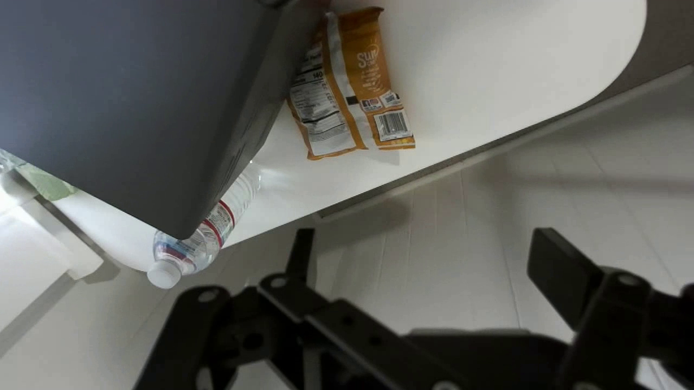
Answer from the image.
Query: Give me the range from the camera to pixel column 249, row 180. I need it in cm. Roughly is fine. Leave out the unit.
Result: 50
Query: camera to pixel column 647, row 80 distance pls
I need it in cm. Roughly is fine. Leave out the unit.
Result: 114
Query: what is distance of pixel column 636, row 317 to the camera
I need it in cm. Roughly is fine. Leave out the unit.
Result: 9
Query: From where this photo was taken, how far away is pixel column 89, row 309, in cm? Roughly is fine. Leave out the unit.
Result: 74
